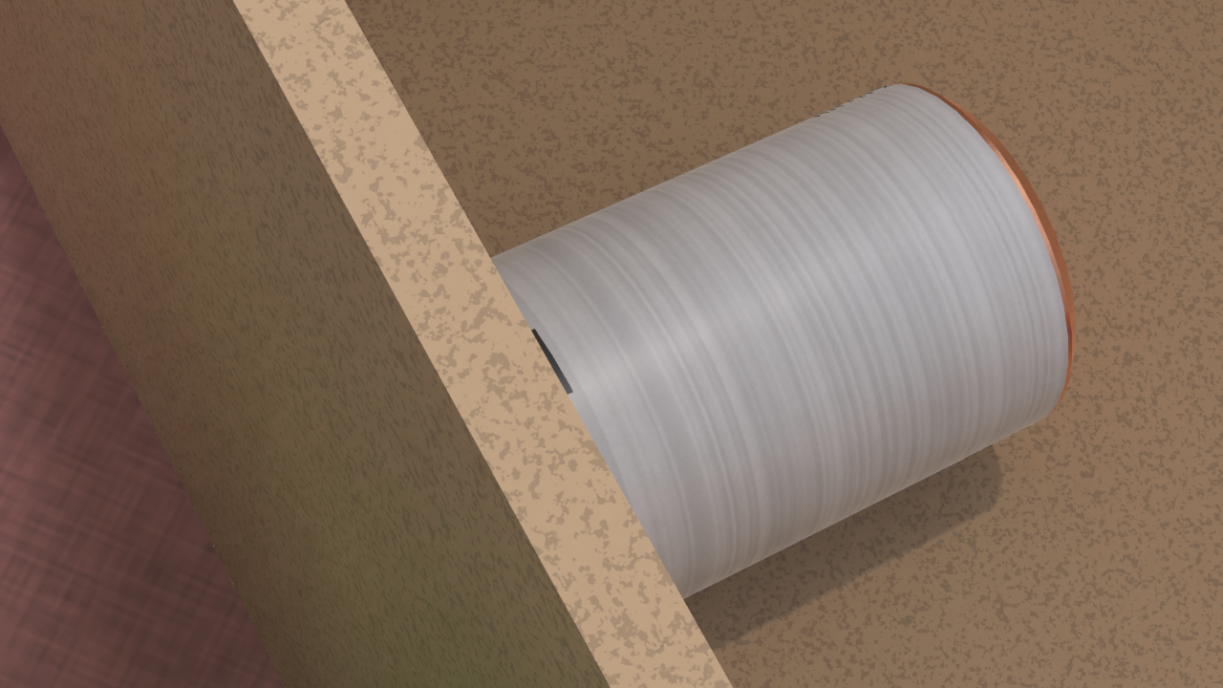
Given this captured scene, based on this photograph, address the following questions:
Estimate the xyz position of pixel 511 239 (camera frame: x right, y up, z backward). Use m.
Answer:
(-0.021, 0.022, -0.513)

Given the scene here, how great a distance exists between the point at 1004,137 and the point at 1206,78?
5.3 cm

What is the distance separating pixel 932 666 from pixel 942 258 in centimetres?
9.4

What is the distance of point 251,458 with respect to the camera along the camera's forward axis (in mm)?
396

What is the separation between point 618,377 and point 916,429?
62mm

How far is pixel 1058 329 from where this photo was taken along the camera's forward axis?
1.492 ft

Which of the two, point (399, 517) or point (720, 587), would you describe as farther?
point (720, 587)

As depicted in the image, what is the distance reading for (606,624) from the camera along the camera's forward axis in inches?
10.07

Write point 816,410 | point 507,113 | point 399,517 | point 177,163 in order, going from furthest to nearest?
1. point 507,113
2. point 816,410
3. point 177,163
4. point 399,517

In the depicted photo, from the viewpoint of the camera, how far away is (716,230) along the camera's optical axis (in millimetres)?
441

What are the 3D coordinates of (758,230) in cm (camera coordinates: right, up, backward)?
(2.7, 2.1, -44.0)

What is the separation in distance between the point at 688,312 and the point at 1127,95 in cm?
16.7

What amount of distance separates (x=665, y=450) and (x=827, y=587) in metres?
0.083

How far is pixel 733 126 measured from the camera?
532mm

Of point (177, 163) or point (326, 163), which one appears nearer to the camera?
point (326, 163)

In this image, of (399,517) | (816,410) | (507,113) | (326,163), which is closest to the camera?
(326,163)

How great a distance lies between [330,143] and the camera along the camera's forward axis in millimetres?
273

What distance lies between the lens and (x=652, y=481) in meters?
0.424

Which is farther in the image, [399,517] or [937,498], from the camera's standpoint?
[937,498]

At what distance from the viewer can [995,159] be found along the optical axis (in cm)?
45.2

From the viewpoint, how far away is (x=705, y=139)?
52.9 centimetres

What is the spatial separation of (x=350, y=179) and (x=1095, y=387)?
28.4 centimetres

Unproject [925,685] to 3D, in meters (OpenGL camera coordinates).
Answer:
(0.064, -0.069, -0.488)
